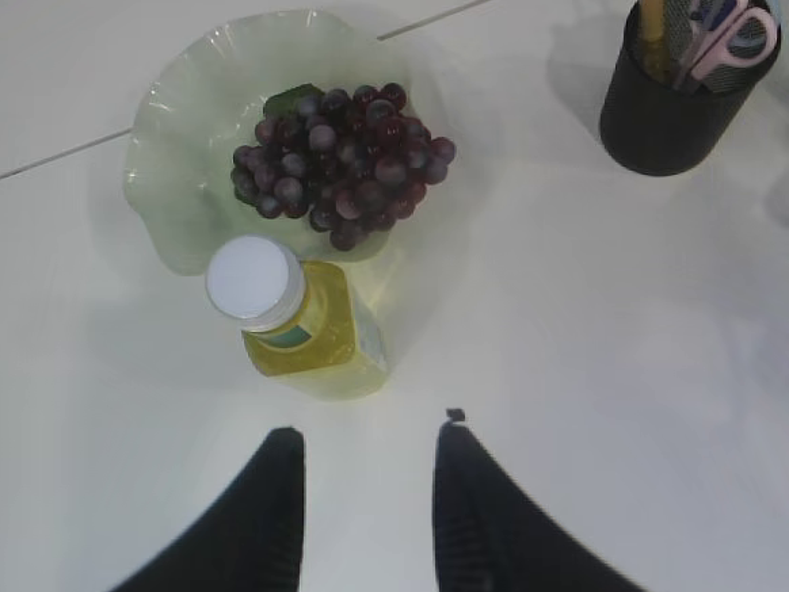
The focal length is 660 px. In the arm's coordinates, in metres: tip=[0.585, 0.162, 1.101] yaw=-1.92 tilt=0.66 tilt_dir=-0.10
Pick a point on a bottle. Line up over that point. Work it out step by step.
Bottle: pixel (311, 336)
Going straight down, the gripper lands at: (456, 488)
Gap right in the image ≈ -0.063 m
Gap up in the image ≈ 0.072 m
Image right, in the arm's axes = (cos(yaw), sin(yaw)) = (cos(-1.92), sin(-1.92)) = (-0.342, -0.940)
Image up, in the arm's axes = (-sin(yaw), cos(yaw)) = (0.940, -0.342)
Move = gap right × image right + gap up × image up = -0.063 × (-0.342, -0.940) + 0.072 × (0.940, -0.342) = (0.089, 0.035) m
New position = tip + move = (0.585, 0.162) + (0.089, 0.035) = (0.674, 0.197) m
Length of the move = √(0.089² + 0.035²) = 0.096 m
Lined up already (within 0.02 m)? 0.096 ≥ 0.02, so no
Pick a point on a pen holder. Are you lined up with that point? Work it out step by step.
Pen holder: pixel (658, 130)
Going straight down, the gripper lands at: (456, 488)
Gap right in the image ≈ 0.132 m
Gap up in the image ≈ 0.215 m
Image right, in the arm's axes = (cos(yaw), sin(yaw)) = (cos(-1.92), sin(-1.92)) = (-0.342, -0.940)
Image up, in the arm's axes = (-sin(yaw), cos(yaw)) = (0.940, -0.342)
Move = gap right × image right + gap up × image up = 0.132 × (-0.342, -0.940) + 0.215 × (0.940, -0.342) = (0.157, -0.198) m
New position = tip + move = (0.585, 0.162) + (0.157, -0.198) = (0.742, -0.036) m
Length of the move = √(0.157² + (-0.198)²) = 0.253 m
Lined up (within 0.02 m)? 0.253 ≥ 0.02, so no
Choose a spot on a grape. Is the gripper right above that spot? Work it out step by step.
Grape: pixel (323, 137)
Going straight down, the gripper lands at: (456, 488)
Gap right in the image ≈ -0.077 m
Gap up in the image ≈ 0.220 m
Image right, in the arm's axes = (cos(yaw), sin(yaw)) = (cos(-1.92), sin(-1.92)) = (-0.342, -0.940)
Image up, in the arm's axes = (-sin(yaw), cos(yaw)) = (0.940, -0.342)
Move = gap right × image right + gap up × image up = -0.077 × (-0.342, -0.940) + 0.220 × (0.940, -0.342) = (0.233, -0.003) m
New position = tip + move = (0.585, 0.162) + (0.233, -0.003) = (0.818, 0.159) m
Length of the move = √(0.233² + (-0.003)²) = 0.233 m
Lined up (within 0.02 m)? 0.233 ≥ 0.02, so no
